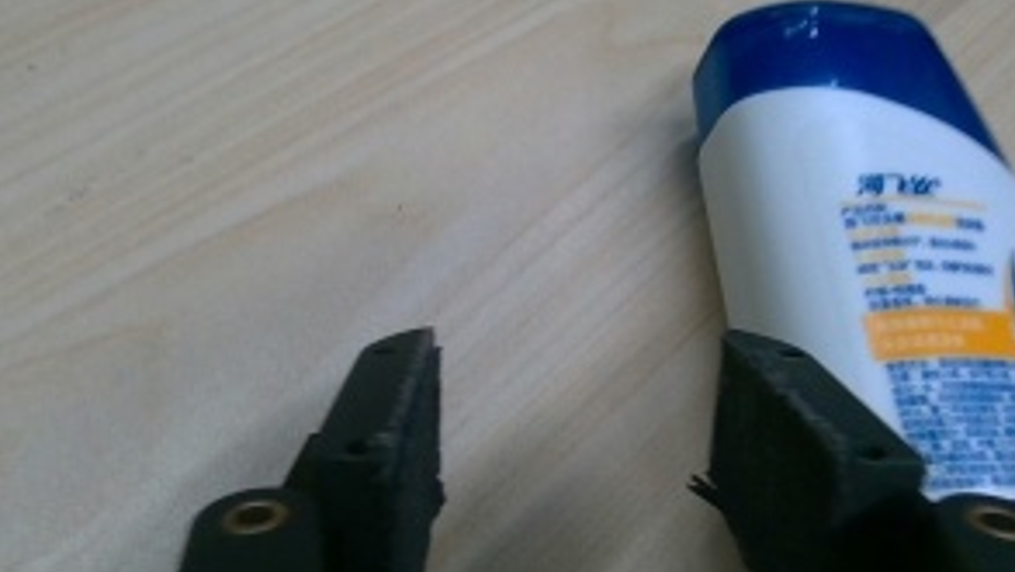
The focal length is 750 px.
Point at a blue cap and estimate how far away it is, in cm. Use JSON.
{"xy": [850, 46], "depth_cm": 12.8}
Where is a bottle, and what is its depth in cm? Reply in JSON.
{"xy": [888, 258], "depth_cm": 11.0}
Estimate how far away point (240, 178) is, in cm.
14.6
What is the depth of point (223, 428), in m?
0.126
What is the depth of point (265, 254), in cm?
14.0
